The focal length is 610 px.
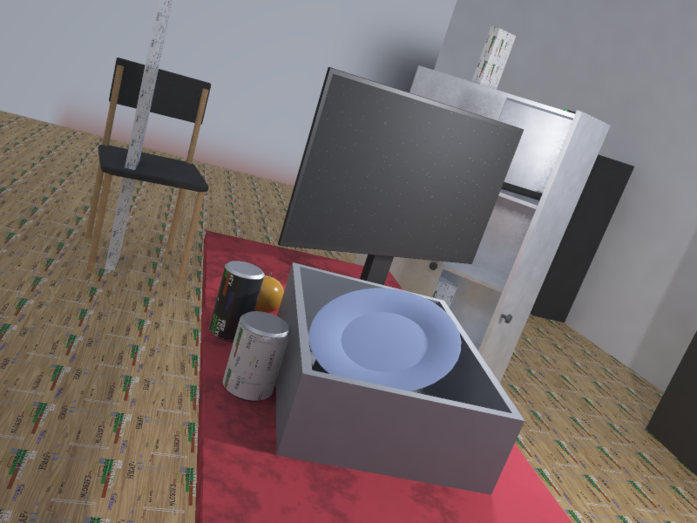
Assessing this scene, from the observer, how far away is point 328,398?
750 mm

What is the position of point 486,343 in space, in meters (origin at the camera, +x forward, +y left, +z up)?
(1.749, -0.395, -0.236)

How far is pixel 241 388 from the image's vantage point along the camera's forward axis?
2.794ft

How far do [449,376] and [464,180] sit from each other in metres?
0.53

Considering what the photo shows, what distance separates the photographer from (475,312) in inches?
90.09

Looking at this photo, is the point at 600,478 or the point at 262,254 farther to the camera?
the point at 600,478

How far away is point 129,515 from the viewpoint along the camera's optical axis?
1.43 meters

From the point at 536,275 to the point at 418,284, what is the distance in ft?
1.32

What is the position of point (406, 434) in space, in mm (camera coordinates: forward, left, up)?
(780, -74, -221)

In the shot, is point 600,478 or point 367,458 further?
point 600,478

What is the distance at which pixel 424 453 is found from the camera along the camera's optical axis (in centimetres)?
79.4

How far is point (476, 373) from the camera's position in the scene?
0.94 m

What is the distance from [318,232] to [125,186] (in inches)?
62.70

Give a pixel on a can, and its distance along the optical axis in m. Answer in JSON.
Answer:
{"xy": [235, 298], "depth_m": 0.983}

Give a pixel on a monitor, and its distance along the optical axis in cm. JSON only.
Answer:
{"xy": [395, 176], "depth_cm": 127.3}

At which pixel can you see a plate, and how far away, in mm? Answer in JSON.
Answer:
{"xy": [385, 338], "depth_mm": 973}

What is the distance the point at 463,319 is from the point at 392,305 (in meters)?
1.33

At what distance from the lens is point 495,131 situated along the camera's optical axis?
1.38 m

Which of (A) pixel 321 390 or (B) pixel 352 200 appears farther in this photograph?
(B) pixel 352 200

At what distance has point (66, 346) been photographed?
200.1cm
